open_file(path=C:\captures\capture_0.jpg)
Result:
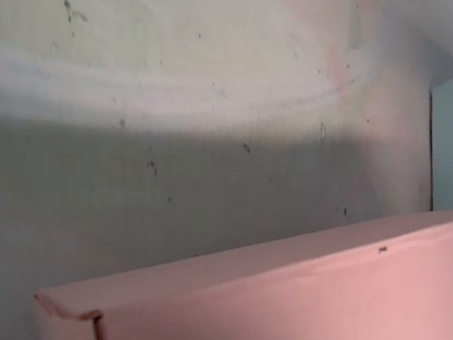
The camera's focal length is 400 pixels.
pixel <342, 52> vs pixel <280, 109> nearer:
Pixel <280, 109>
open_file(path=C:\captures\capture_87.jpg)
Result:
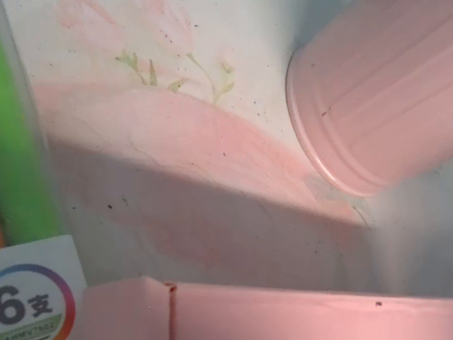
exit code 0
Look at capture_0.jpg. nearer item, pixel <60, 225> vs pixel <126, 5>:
Pixel <60, 225>
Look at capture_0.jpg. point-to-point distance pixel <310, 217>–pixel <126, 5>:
0.105 meters
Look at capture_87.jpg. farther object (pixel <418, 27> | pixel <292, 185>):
Pixel <292, 185>
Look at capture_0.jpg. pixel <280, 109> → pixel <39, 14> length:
0.096 meters
